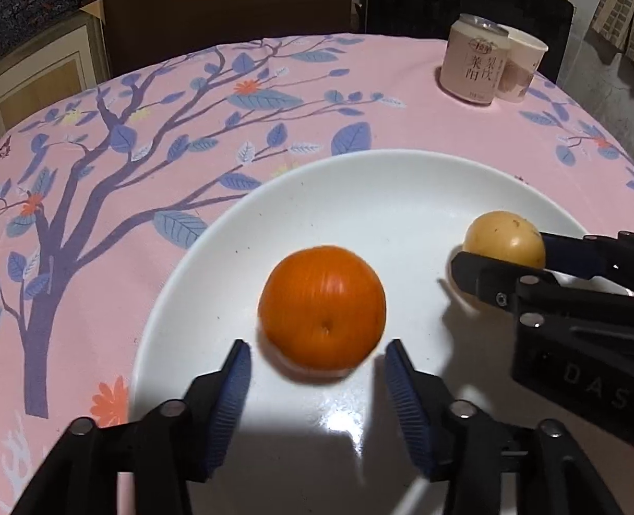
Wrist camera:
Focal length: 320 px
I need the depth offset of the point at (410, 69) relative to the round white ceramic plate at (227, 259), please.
17.8 cm
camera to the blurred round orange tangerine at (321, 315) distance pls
9.5 cm
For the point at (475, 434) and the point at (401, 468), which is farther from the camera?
The point at (401, 468)
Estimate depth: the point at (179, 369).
10.8 cm
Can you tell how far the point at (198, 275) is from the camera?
12.3 cm
